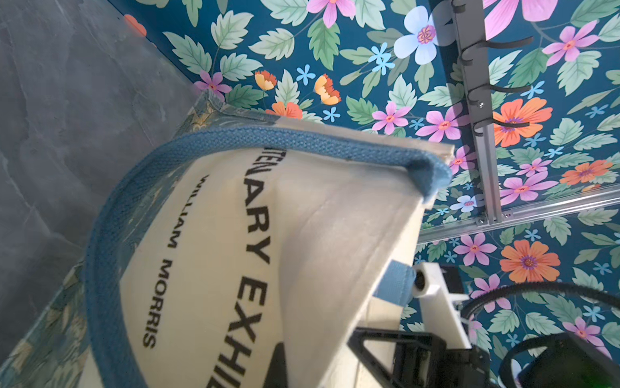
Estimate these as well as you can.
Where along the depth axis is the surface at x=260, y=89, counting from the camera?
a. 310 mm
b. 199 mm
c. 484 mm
c
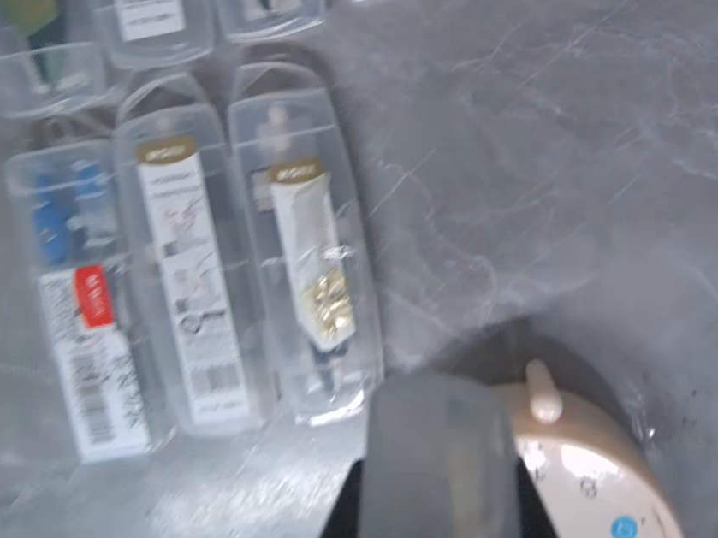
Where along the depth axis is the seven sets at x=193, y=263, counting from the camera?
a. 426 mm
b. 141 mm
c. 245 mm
c
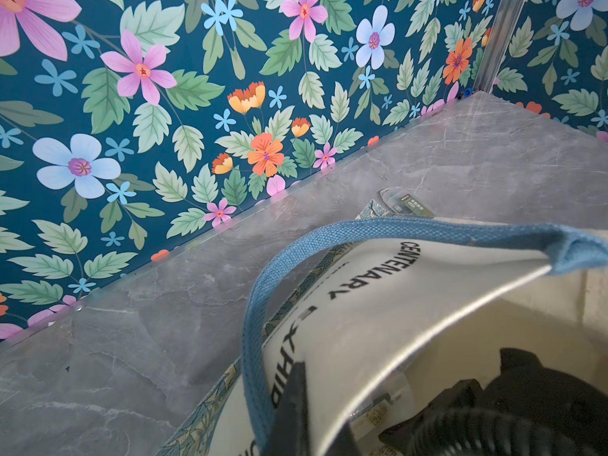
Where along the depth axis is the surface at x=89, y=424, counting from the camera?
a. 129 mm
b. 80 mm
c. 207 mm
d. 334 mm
d
